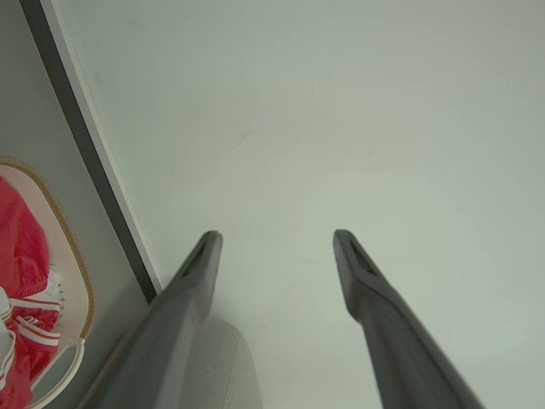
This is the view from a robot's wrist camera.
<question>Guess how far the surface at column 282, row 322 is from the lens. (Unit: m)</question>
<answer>0.825 m.</answer>
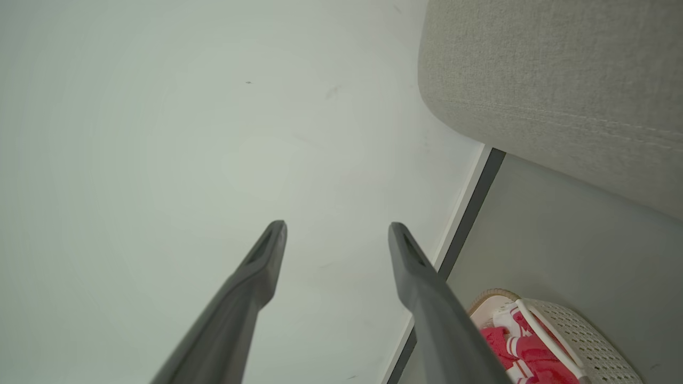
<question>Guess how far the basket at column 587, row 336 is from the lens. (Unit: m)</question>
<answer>0.350 m.</answer>
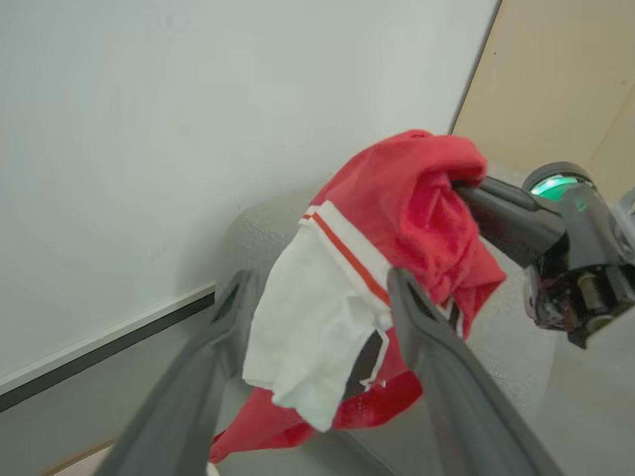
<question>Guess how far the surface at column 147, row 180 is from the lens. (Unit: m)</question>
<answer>0.550 m.</answer>
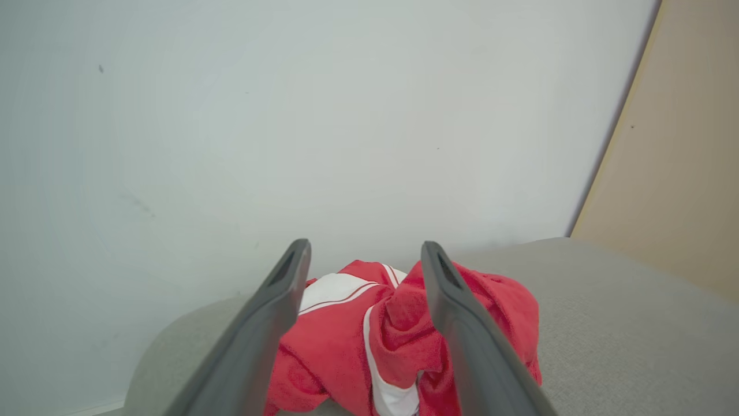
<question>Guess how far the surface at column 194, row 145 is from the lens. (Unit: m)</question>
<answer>0.377 m.</answer>
